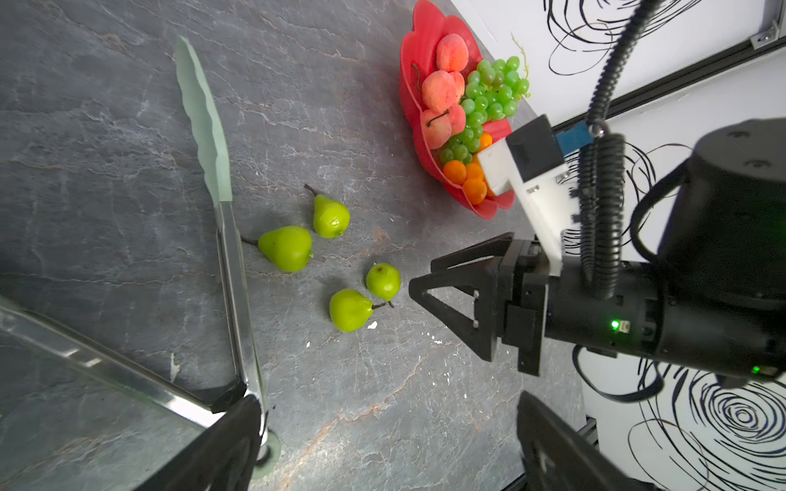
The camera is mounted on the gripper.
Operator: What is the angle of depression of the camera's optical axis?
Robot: roughly 45 degrees
